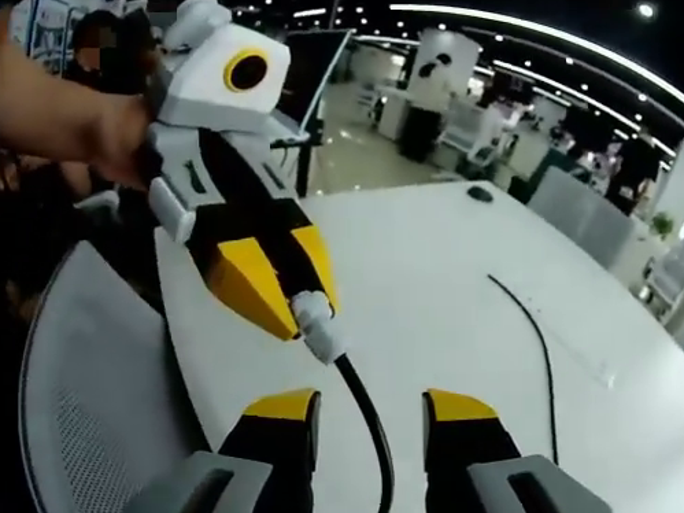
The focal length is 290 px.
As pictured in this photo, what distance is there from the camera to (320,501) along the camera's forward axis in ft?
0.683

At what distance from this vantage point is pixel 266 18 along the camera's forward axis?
398.1 centimetres

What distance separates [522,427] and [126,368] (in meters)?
0.491

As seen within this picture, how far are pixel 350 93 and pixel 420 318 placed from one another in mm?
5082

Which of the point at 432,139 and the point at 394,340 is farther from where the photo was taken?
the point at 432,139

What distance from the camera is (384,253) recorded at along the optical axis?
1.806 feet

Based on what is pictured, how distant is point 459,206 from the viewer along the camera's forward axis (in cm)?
81.0

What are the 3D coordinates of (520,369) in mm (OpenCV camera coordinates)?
(280, 182, 373)

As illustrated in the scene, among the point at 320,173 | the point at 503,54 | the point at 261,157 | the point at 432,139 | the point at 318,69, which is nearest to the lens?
the point at 261,157

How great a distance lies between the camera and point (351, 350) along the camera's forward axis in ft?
1.201

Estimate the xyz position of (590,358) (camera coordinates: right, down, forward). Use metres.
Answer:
(0.500, 0.213, 0.402)

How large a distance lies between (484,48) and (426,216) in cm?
629.9

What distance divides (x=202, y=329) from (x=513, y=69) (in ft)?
22.652

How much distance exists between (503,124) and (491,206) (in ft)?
8.581

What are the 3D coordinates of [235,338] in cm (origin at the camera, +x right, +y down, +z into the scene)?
(-13.8, 10.4, 34.5)

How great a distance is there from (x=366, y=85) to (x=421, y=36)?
1.649 meters

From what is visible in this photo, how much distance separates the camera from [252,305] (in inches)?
4.57

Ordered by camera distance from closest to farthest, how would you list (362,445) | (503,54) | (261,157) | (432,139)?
(261,157), (362,445), (432,139), (503,54)

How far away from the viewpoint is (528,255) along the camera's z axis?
26.36 inches

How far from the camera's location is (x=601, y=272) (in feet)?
2.359

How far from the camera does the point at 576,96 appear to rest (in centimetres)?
379.3

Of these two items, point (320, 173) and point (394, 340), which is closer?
point (394, 340)

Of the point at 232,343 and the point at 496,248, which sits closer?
the point at 232,343
